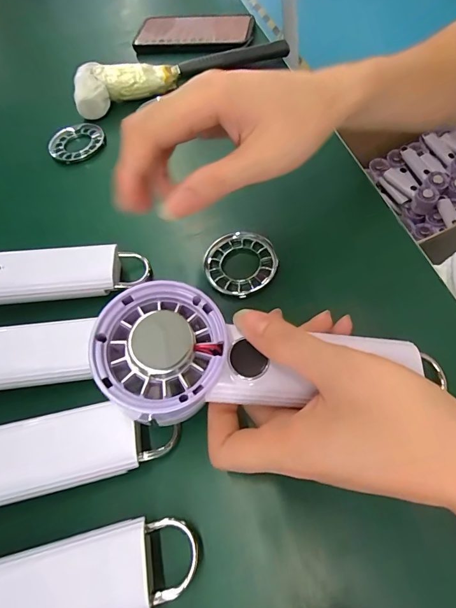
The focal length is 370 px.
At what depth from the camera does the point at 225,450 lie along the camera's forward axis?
0.19m

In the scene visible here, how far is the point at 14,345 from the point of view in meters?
0.26

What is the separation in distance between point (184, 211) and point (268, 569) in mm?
198

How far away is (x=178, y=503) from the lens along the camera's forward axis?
0.24 meters

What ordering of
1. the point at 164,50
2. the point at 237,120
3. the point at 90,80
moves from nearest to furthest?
the point at 237,120
the point at 90,80
the point at 164,50

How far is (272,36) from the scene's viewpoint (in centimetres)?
192.1

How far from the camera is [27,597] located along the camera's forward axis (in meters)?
0.20

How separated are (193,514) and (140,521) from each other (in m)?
0.03

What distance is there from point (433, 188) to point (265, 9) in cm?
192.1

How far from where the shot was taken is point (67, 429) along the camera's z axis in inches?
9.21

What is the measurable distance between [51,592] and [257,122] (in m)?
0.25

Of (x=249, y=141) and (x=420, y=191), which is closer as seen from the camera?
(x=249, y=141)

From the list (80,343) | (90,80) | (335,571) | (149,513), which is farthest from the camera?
(90,80)

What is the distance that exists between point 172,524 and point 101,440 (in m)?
0.06

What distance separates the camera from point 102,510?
0.24 meters

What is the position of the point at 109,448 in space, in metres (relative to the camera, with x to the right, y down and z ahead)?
(-0.065, 0.080, 0.227)

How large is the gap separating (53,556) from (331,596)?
0.14 m

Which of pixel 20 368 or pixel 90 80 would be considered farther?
pixel 90 80

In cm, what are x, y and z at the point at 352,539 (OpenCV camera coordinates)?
(7.2, 13.2, 22.2)

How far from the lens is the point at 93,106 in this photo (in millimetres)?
395

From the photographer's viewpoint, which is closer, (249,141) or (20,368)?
(249,141)

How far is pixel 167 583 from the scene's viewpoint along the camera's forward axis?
0.20 meters

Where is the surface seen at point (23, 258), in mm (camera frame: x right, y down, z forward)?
(-153, -37, 290)
